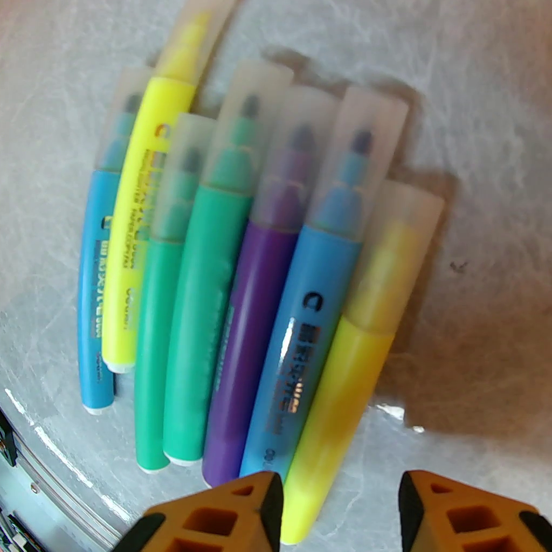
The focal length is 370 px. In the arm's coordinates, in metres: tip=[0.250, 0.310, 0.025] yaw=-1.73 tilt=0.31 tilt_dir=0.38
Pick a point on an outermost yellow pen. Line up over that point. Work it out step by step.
Outermost yellow pen: at (356, 350)
Going straight down, the gripper lands at: (345, 453)
Error right in the picture ≈ 0.003 m
Error up in the picture ≈ 0.035 m
Picture right, in the arm's axes = (cos(yaw), sin(yaw)) = (cos(-1.73), sin(-1.73)) = (-0.159, -0.987)
Picture up, in the arm's axes = (-sin(yaw), cos(yaw)) = (0.987, -0.159)
Move = error right × picture right + error up × picture up = 0.003 × (-0.159, -0.987) + 0.035 × (0.987, -0.159) = (0.034, -0.009) m
Goal = tip + move = (0.250, 0.310) + (0.034, -0.009) = (0.284, 0.301) m
Length of the move = √(0.034² + (-0.009)²) = 0.035 m
Lined up before moving (within 0.02 m)? 0.035 ≥ 0.02, so no
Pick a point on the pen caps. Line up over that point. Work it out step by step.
Pen caps: at (368, 146)
Going straight down, the gripper lands at: (345, 453)
Error right in the picture ≈ 0.006 m
Error up in the picture ≈ 0.084 m
Picture right, in the arm's axes = (cos(yaw), sin(yaw)) = (cos(-1.73), sin(-1.73)) = (-0.159, -0.987)
Picture up, in the arm's axes = (-sin(yaw), cos(yaw)) = (0.987, -0.159)
Move = error right × picture right + error up × picture up = 0.006 × (-0.159, -0.987) + 0.084 × (0.987, -0.159) = (0.082, -0.019) m
Goal = tip + move = (0.250, 0.310) + (0.082, -0.019) = (0.332, 0.291) m
Length of the move = √(0.082² + (-0.019)²) = 0.084 m
Lined up before moving (within 0.02 m)? 0.084 ≥ 0.02, so no
